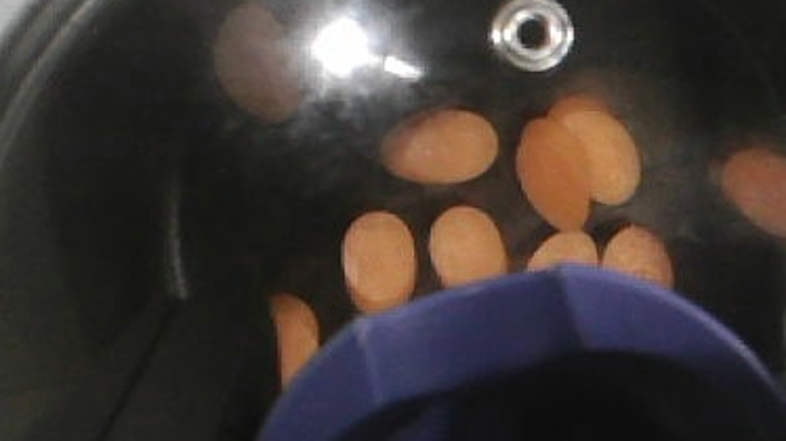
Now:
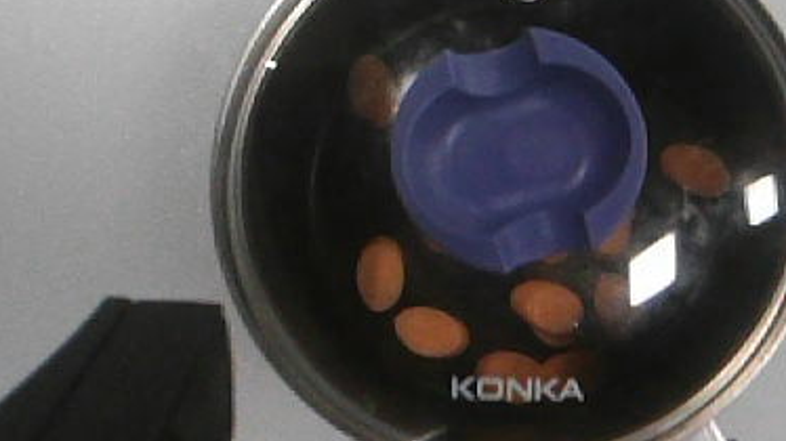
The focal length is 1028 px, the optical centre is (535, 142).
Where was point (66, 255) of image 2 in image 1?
out of view
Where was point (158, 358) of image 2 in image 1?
on the gripper
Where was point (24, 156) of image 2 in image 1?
out of view
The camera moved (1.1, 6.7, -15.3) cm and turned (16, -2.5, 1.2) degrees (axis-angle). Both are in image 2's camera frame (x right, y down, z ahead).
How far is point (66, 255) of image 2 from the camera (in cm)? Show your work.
Match in image 1: out of view, so can't triangulate
Estimated depth ≈ 37.6 cm
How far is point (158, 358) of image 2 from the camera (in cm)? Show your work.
Match in image 1: it moves with the camera, so can't triangulate
Estimated depth ≈ 9.5 cm
